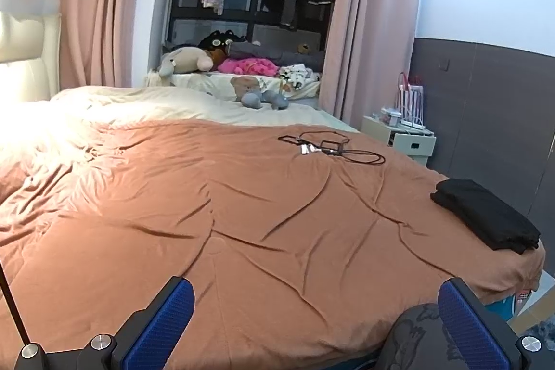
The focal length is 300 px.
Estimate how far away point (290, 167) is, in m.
0.86
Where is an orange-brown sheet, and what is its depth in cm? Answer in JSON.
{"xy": [301, 257], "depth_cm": 50.2}
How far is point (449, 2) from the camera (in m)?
1.61
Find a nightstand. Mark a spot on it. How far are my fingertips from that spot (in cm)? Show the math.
Where the fingertips would meet: pixel (313, 269), depth: about 13.1 cm
Nightstand: pixel (411, 142), depth: about 183.5 cm
Forward = object depth - fingertip depth = 183.5 - 13.1 = 170.4 cm
Right of the fingertips: about 63.0 cm
Down from the fingertips: about -35.5 cm
Straight-line distance = sqrt(forward^2 + right^2 + down^2) = sqrt(170.4^2 + 63.0^2 + (-35.5)^2) = 185.1 cm
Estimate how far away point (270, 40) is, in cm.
239.1
